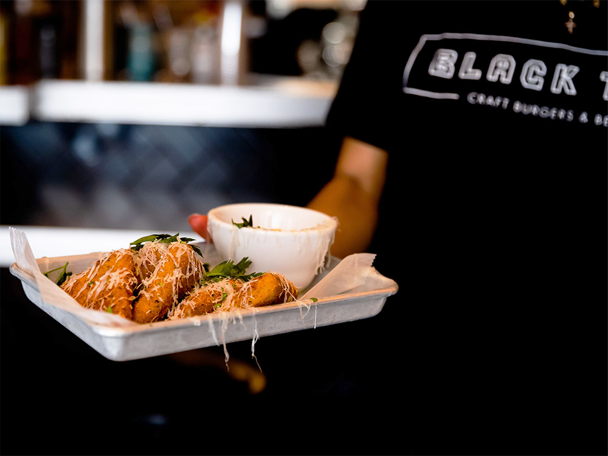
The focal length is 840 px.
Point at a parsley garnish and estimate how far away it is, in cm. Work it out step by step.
Pixel: (163, 240)
Endpoints: (131, 242), (200, 248)
Apparent size = √((200 - 131)² + (248 - 242)²) = 69 px
Actual size ≈ 5.3 cm
Distance = focal length · actual size / apparent size = 840 · 5.3 / 69 = 64.5 cm
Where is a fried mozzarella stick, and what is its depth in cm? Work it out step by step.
Pixel: (236, 295)
Endpoints: (171, 312), (293, 284)
Apparent size = √((293 - 171)² + (312 - 284)²) = 125 px
Actual size ≈ 8.6 cm
Distance = focal length · actual size / apparent size = 840 · 8.6 / 125 = 57.8 cm
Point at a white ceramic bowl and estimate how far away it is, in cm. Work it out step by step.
Pixel: (274, 238)
Endpoints: (207, 225), (329, 249)
Apparent size = √((329 - 207)² + (249 - 225)²) = 124 px
Actual size ≈ 9.8 cm
Distance = focal length · actual size / apparent size = 840 · 9.8 / 124 = 66.4 cm
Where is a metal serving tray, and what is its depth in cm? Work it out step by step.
Pixel: (213, 324)
Endpoints: (30, 300), (380, 309)
Apparent size = √((380 - 30)² + (309 - 300)²) = 350 px
Actual size ≈ 23.2 cm
Distance = focal length · actual size / apparent size = 840 · 23.2 / 350 = 55.7 cm
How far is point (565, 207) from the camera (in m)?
0.872
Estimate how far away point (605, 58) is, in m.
0.847
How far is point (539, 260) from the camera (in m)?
0.891
